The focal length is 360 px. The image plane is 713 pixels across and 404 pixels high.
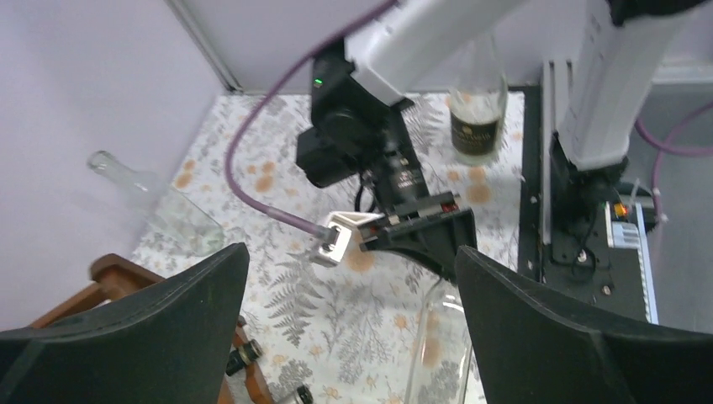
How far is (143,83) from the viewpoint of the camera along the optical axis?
0.714 metres

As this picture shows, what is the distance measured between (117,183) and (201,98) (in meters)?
0.440

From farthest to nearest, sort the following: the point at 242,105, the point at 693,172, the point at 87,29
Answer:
1. the point at 242,105
2. the point at 87,29
3. the point at 693,172

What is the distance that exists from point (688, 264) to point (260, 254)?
630 millimetres

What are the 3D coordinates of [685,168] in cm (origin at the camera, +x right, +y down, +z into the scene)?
(48.9, -5.5, 53.4)

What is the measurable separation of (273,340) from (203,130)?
1.774 feet

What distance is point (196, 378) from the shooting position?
99 millimetres

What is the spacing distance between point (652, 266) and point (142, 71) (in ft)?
3.032

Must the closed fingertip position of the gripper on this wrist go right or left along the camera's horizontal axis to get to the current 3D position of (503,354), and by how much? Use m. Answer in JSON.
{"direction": "right", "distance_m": 0.043}

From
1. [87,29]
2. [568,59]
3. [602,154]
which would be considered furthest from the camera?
[568,59]

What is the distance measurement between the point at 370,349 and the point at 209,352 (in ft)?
1.443

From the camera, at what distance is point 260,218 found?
0.679 metres

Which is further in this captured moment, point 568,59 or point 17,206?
point 568,59

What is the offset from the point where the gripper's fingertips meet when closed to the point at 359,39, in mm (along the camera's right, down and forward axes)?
(3, -154, 145)

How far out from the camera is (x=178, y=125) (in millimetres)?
808

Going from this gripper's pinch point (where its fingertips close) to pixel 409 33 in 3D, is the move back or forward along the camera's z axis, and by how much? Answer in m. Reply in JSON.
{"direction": "forward", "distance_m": 0.118}

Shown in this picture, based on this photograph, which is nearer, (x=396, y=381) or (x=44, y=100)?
(x=396, y=381)

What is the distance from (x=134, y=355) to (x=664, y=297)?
59.0 cm

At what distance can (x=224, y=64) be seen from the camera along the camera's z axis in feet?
2.918

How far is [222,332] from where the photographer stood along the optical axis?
4.68 inches

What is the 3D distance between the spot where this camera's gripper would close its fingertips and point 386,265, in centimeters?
43.1

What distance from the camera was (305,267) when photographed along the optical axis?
605mm

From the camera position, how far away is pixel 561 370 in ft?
0.242

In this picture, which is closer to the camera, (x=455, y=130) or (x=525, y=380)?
(x=525, y=380)

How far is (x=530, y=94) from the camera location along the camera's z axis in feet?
2.230

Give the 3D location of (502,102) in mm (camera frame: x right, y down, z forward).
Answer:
(205, -147, 512)

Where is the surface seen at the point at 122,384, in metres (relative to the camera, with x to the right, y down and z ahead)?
(-0.045, 0.034, 0.068)
